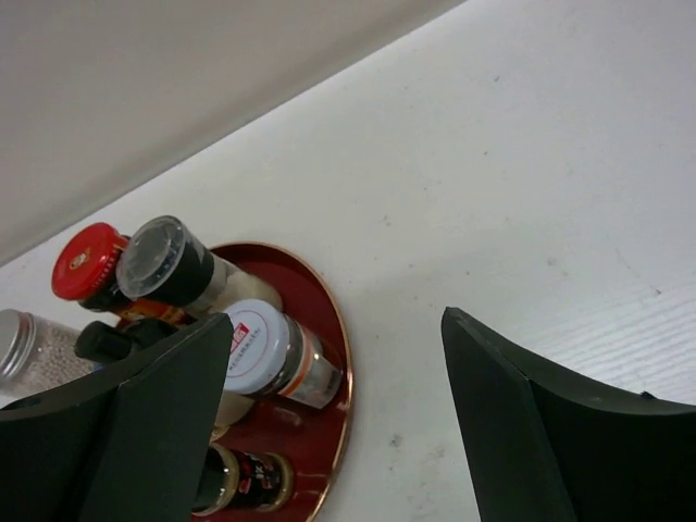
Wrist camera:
### Whether the white-capped bottle at [256, 346] is to the gripper's right.
no

### how far do I still have to push forward to be even with the white-capped bottle at [256, 346]
(in cm)
5.2 cm

